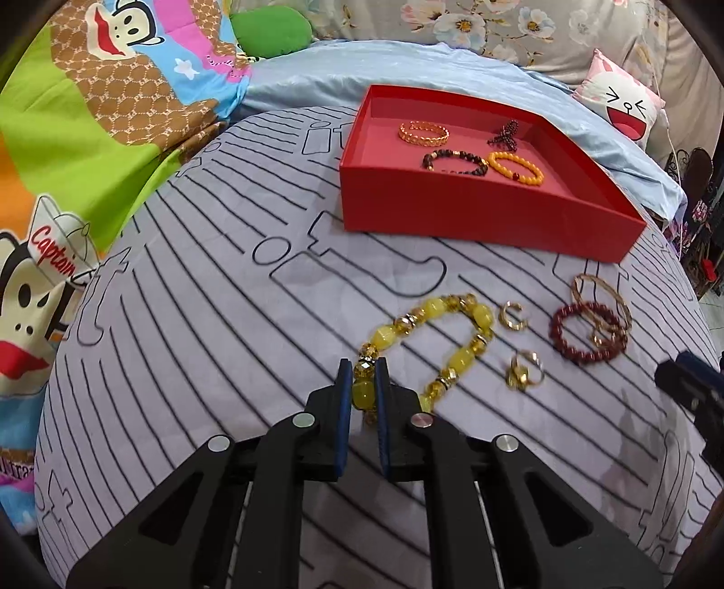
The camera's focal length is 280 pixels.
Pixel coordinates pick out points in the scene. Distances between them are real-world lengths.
Measured point to point, the spot at 487,248 and the spot at 183,242 are twenty-two centimetres apart.
A straight line from the spot at 420,236 to the spot at 374,318 would be seven centimetres long.
Along the camera's viewing axis, the spot at 374,318 is fifteen centimetres out.
The camera sees the spot at 487,248 at a depth of seventeen centimetres.
Measured from the camera, the farther of the spot at 295,422 and the spot at 150,333 is the spot at 150,333.
The direct distance between the spot at 150,333 and the spot at 295,422 works out to thirteen centimetres.
Of the spot at 339,55 and the spot at 183,242, the one nearer the lens is the spot at 183,242.
